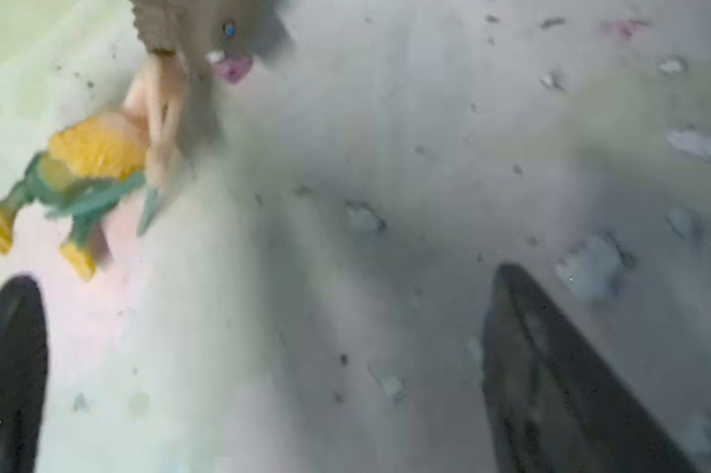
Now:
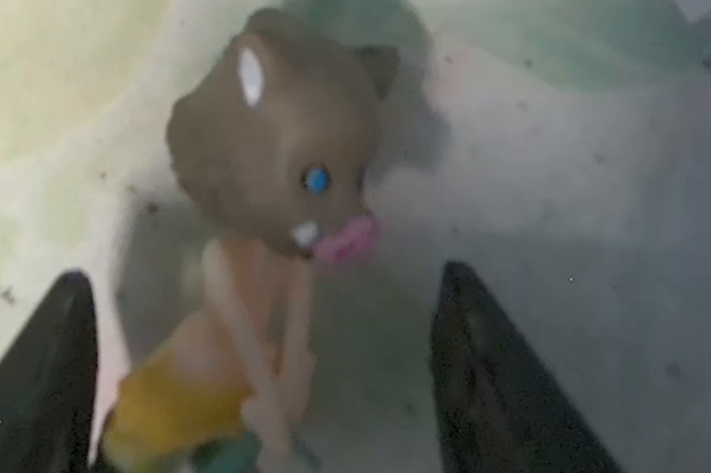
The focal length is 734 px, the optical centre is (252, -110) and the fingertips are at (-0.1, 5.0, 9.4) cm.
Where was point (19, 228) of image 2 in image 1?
[1, 109]
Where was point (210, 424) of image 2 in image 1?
[116, 167]
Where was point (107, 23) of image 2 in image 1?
out of view
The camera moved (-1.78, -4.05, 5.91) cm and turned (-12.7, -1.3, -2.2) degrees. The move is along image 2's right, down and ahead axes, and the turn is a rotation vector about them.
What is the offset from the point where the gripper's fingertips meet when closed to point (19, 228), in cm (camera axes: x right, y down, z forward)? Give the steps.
Same point in image 1: (1, 109)
Lens distortion: small
Without the rotation = (1, 109) rotated by (12.7, 1.3, 2.2) degrees = (24, -70)
Disparity in y = -70 - 228 = -298 px
Pixels from centre = -70 - (-110) = 40 px
Depth = (focal length * move down - pixels from centre * move ahead) / disparity = (734 * (-4.05) - 40 * 5.91) / (-298) = (-2972.7 - 236.4) / (-298) = -3209.1 / (-298) = 10.8 cm
Right of the camera ≈ -3.4 cm
Down from the camera ≈ 4.7 cm
Offset = (right, down, depth) - fingertips = (-3.4, 4.7, 10.8) - (-0.1, 5.0, 9.4) = (-3.3, -0.3, 1.4) cm
Would the fingertips close on that exact spot? maybe
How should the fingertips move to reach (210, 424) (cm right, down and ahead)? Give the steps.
Same point in image 1: (116, 167)
Lens distortion: small
Without the rotation = (116, 167) rotated by (12.7, 1.3, 2.2) degrees = (133, -13)
Disparity in y = -13 - 424 = -437 px
Pixels from centre = -13 - (-110) = 97 px
Depth = (focal length * move down - pixels from centre * move ahead) / disparity = (734 * (-4.05) - 97 * 5.91) / (-437) = (-2972.7 - 573.27) / (-437) = -3545.97 / (-437) = 8.1 cm
Right of the camera ≈ -0.5 cm
Down from the camera ≈ 5.5 cm
Offset = (right, down, depth) - fingertips = (-0.5, 5.5, 8.1) - (-0.1, 5.0, 9.4) = (-0.4, 0.5, -1.3) cm
Would the fingertips close on that exact spot? yes
